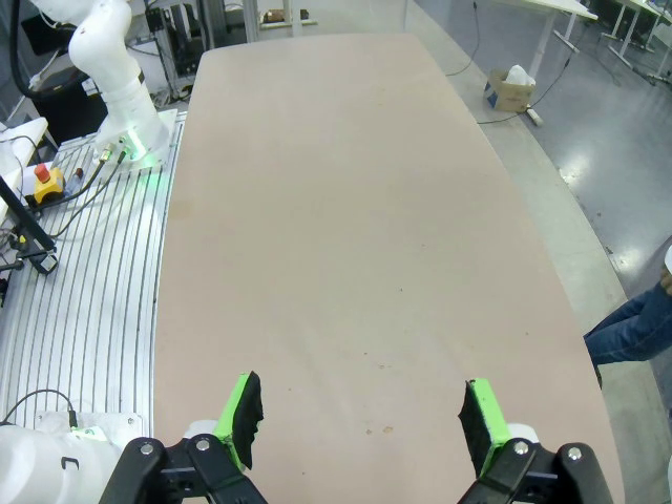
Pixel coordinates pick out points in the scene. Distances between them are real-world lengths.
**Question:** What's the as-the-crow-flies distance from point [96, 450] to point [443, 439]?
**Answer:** roughly 50 cm

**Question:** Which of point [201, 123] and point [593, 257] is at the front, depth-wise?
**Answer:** point [201, 123]

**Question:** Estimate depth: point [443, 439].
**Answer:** roughly 41 cm

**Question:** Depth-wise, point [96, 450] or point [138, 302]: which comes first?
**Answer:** point [96, 450]

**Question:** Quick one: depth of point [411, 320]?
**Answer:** roughly 49 cm

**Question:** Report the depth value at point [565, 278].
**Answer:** roughly 157 cm

